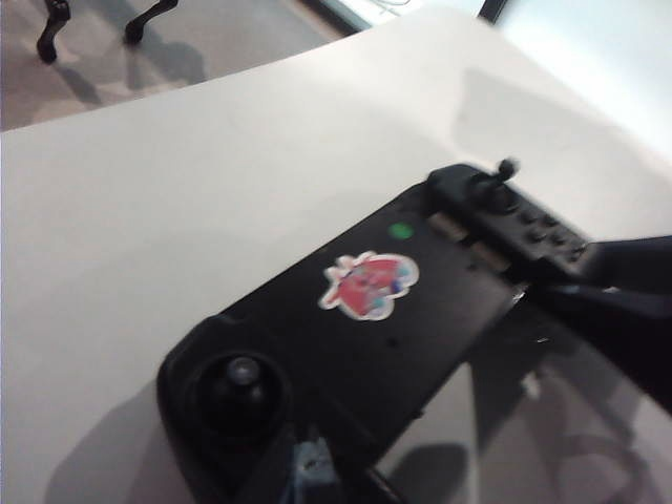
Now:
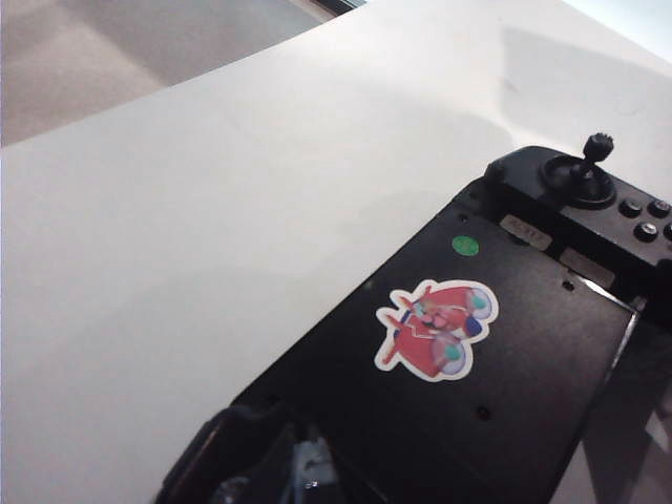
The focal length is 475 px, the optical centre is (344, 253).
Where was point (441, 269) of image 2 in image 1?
[380, 245]
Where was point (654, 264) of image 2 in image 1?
[537, 259]
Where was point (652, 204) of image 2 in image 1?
[544, 217]
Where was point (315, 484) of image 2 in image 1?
on the gripper
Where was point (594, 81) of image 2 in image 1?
[536, 119]
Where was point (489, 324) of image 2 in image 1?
[409, 287]
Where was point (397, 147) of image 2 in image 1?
[363, 154]
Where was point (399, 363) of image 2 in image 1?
[338, 305]
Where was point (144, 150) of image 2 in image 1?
[158, 132]
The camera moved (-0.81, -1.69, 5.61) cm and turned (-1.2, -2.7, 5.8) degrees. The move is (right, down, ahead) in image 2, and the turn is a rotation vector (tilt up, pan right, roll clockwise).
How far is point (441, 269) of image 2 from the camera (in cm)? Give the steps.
Same point in image 1: (380, 245)
Lens distortion: small
Without the rotation = (380, 245) rotated by (1.2, 2.7, -5.8) degrees = (401, 230)
Disparity in x = 401 - 441 = -40 px
Pixels from centre = 401 - 344 = 57 px
Depth = (focal length * move right - pixels from centre * move ahead) / disparity = (475 * (-0.81) - 57 * 5.61) / (-40) = (-384.75 - 319.77) / (-40) = -704.52 / (-40) = 17.6 cm
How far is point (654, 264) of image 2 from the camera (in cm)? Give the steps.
Same point in image 1: (537, 259)
Lens distortion: small
Without the rotation = (537, 259) rotated by (1.2, 2.7, -5.8) degrees = (563, 228)
Disparity in x = 563 - 654 = -91 px
Pixels from centre = 563 - 344 = 219 px
Depth = (focal length * move right - pixels from centre * move ahead) / disparity = (475 * (-0.81) - 219 * 5.61) / (-91) = (-384.75 - 1228.59) / (-91) = -1613.34 / (-91) = 17.7 cm
